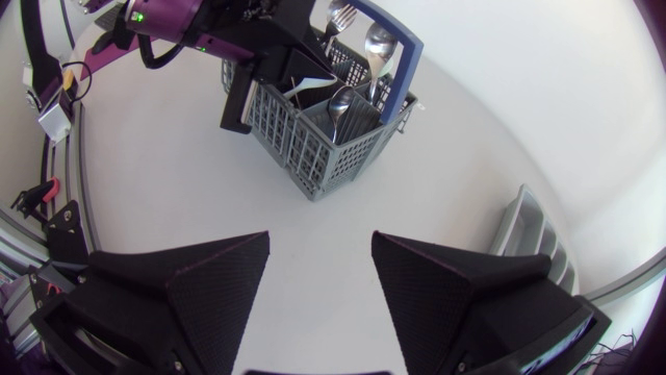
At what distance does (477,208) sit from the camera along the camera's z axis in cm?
34.9

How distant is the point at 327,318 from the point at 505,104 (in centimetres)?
69.7

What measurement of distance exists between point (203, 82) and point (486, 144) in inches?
24.40

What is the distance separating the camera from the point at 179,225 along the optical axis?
0.243 meters

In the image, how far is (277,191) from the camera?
295 millimetres

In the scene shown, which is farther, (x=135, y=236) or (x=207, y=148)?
(x=207, y=148)

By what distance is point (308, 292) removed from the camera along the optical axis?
23.8 centimetres

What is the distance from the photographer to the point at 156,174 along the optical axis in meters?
0.268

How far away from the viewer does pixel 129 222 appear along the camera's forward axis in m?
0.225

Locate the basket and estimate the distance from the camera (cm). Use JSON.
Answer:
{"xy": [311, 156], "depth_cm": 22.8}

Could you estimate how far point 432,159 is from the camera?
0.384 metres

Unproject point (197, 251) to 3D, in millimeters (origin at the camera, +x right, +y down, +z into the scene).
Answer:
(-42, 25, 68)

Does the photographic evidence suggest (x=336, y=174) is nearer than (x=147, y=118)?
Yes

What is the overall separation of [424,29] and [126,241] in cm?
86.2

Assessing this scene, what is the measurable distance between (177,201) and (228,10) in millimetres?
231

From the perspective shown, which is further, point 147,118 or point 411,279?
point 147,118

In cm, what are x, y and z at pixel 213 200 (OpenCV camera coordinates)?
(-13.6, 3.1, 27.0)

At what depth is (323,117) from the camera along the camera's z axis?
0.245m
